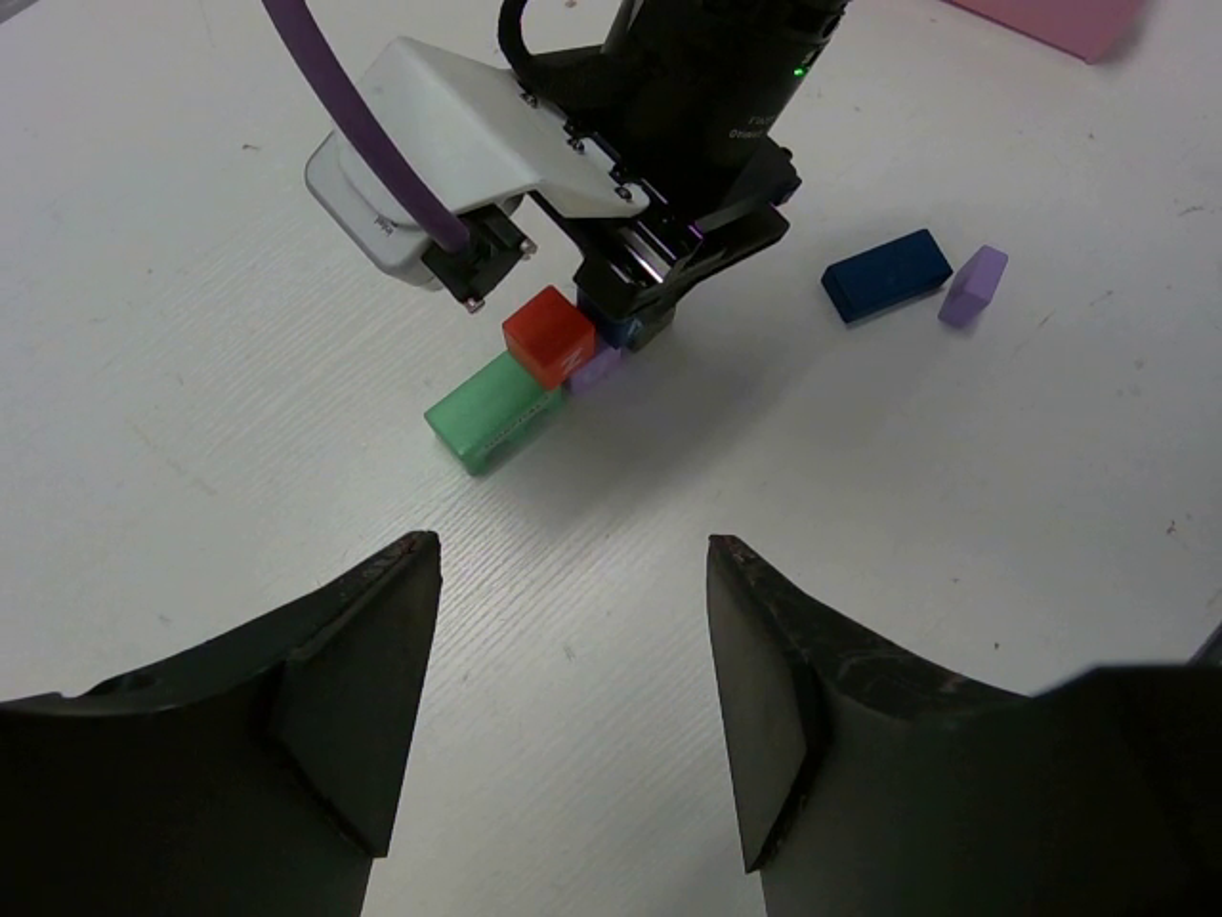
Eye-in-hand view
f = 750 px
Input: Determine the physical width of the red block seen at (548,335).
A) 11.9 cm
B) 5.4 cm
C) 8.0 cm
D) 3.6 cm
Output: D) 3.6 cm
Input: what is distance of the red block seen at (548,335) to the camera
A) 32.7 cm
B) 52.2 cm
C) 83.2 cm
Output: A) 32.7 cm
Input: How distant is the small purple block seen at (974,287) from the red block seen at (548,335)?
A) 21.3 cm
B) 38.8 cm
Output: A) 21.3 cm
